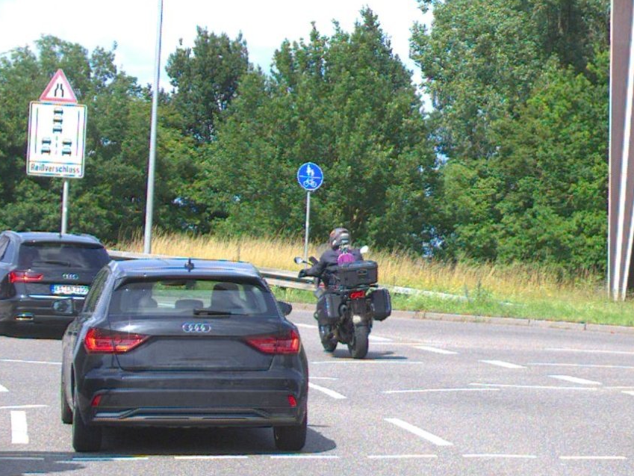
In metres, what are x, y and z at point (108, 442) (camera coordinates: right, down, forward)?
(-1.47, 1.43, 18.09)

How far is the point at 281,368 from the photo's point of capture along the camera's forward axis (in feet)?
59.3

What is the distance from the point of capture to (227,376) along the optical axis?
18.0 meters

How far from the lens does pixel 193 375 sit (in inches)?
707

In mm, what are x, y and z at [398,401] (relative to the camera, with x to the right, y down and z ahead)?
(801, 1593, 25052)

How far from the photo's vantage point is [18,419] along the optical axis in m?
21.6

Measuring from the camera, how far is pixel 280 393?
59.4 feet

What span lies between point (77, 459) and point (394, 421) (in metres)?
4.77

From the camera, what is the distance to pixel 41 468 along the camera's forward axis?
58.1 ft

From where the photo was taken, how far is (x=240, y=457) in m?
18.4

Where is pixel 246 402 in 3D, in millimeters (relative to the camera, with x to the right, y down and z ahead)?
(-495, 1145, 17992)

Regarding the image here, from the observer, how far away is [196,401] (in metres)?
18.0

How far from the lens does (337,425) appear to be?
71.4 feet
